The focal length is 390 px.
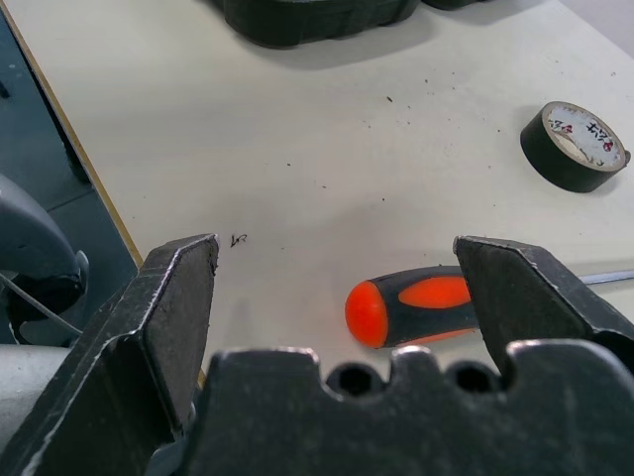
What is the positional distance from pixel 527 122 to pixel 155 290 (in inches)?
10.80

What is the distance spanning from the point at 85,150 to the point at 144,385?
0.469ft

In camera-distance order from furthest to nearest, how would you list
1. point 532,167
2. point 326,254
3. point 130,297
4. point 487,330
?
1. point 532,167
2. point 326,254
3. point 487,330
4. point 130,297

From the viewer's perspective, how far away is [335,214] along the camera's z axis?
0.184 meters

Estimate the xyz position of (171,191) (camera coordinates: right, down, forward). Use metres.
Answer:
(-0.060, -0.019, 0.169)

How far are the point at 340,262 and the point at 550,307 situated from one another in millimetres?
107

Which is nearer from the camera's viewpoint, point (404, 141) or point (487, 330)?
point (487, 330)

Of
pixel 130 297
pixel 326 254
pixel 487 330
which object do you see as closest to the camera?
pixel 130 297

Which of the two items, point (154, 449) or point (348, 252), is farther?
point (348, 252)

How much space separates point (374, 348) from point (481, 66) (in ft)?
0.775

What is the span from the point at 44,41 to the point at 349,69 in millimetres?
168

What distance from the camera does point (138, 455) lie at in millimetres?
65

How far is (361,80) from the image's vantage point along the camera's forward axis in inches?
9.56

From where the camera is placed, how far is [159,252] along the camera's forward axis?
8.0 centimetres

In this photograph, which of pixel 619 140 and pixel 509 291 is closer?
pixel 509 291

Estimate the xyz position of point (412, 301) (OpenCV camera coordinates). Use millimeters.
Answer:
(38, 25, 144)

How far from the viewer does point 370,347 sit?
0.492ft

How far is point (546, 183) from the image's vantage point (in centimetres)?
23.3

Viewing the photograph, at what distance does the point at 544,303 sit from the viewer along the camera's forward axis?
70 mm

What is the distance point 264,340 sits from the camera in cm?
14.7

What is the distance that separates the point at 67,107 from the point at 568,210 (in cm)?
27.2

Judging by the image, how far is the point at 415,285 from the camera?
0.488 feet

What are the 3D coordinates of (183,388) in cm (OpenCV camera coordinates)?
(-2.3, 2.8, 7.0)
